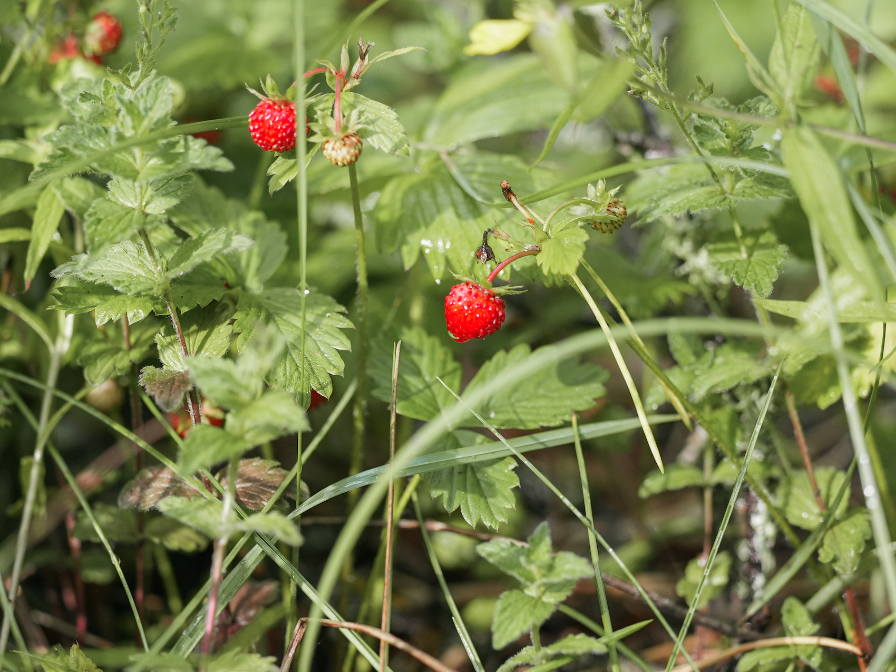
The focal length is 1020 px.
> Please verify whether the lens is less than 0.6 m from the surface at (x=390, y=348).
Yes.
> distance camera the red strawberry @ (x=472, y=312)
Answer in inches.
7.9 in from the camera.
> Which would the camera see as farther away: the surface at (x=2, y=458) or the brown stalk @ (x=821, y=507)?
The surface at (x=2, y=458) sits farther back.
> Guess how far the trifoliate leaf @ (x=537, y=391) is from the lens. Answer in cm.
Maybe 23.7 cm.
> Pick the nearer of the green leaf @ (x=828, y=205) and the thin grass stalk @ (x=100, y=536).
The green leaf, I think.
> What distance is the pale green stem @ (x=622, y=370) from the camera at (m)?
Depth: 0.199 m.
